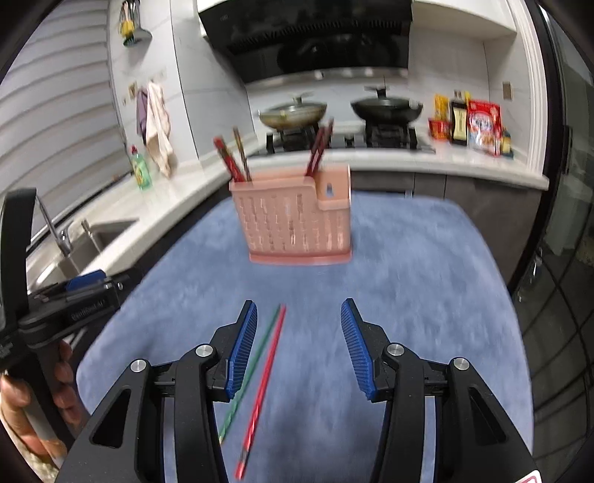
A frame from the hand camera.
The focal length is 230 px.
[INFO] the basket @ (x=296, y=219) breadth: 17.8 cm.
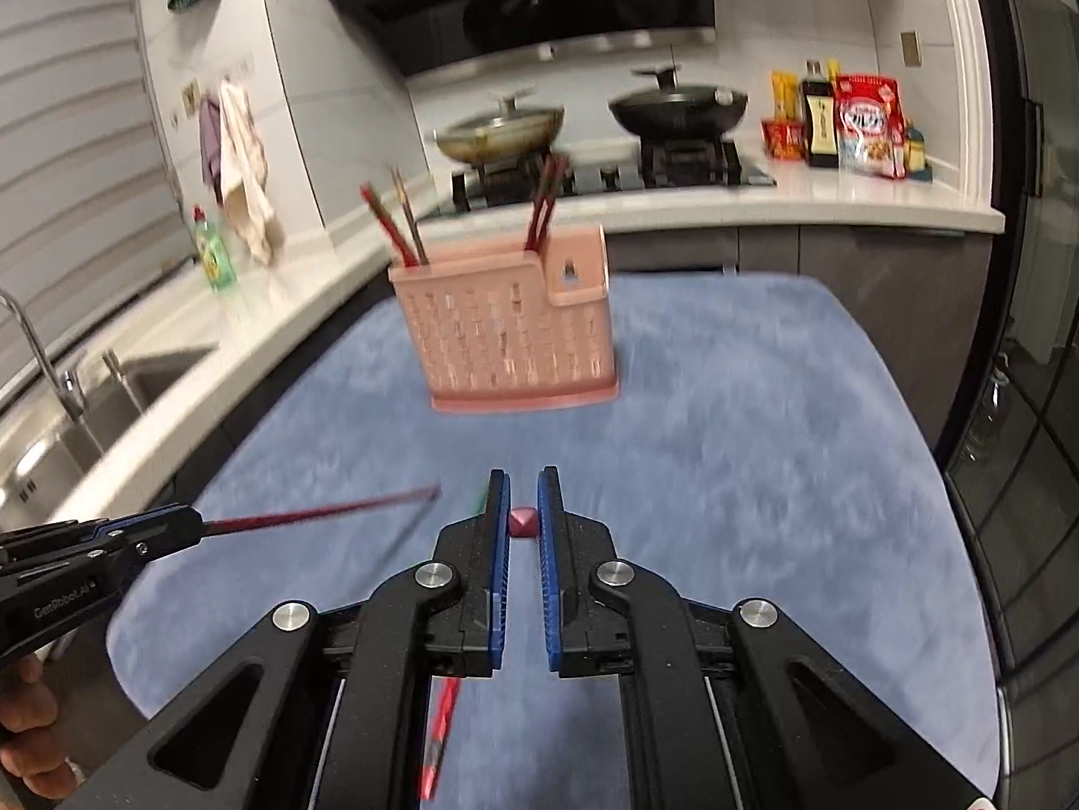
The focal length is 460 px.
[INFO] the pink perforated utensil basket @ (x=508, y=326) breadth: 17.8 cm.
